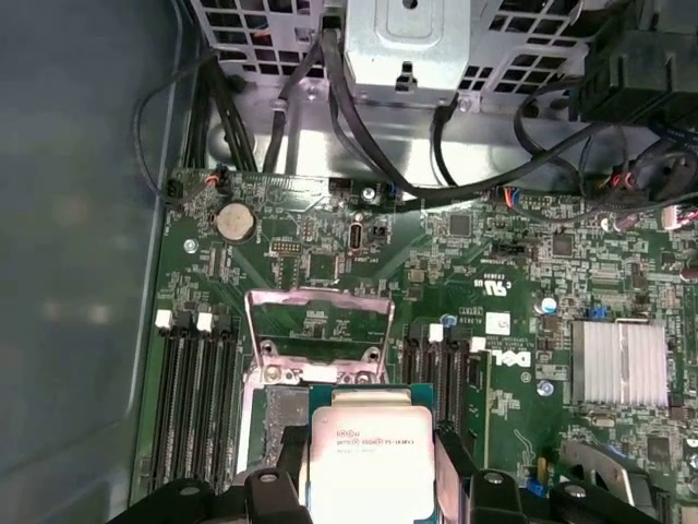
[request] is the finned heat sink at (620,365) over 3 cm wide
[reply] Yes
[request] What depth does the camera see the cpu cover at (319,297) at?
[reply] 23.3 cm
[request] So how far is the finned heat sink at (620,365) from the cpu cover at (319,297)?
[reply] 15.9 cm
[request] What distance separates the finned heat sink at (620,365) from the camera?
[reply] 22.0 cm
